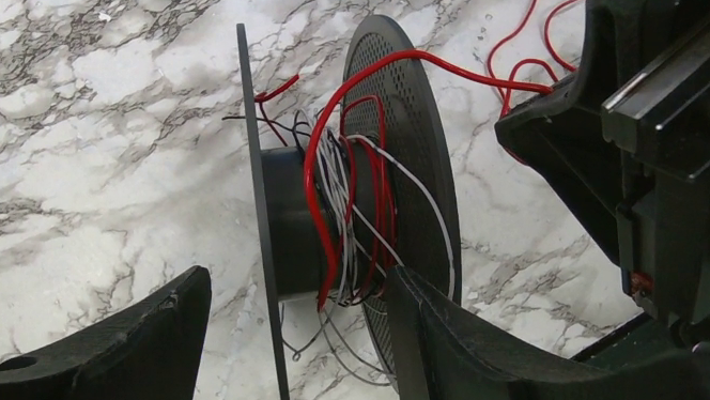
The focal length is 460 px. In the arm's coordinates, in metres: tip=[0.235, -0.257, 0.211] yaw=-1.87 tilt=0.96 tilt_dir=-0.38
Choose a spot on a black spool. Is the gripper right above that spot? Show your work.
Black spool: pixel (288, 224)
Spot straight below the gripper: (288, 271)
Error right in the picture ≈ 0.000 m
Error up in the picture ≈ 0.022 m
Picture right, in the arm's axes = (cos(yaw), sin(yaw)) = (cos(-1.87), sin(-1.87)) = (-0.295, -0.956)
Picture up, in the arm's axes = (-sin(yaw), cos(yaw)) = (0.956, -0.295)
Move = error right × picture right + error up × picture up = 0.000 × (-0.295, -0.956) + 0.022 × (0.956, -0.295) = (0.021, -0.006) m
Goal = tip + move = (0.235, -0.257) + (0.021, -0.006) = (0.256, -0.263) m
Distance to move = √(0.021² + (-0.006)²) = 0.022 m
Lined up (within 0.02 m)? 0.022 ≥ 0.02, so no
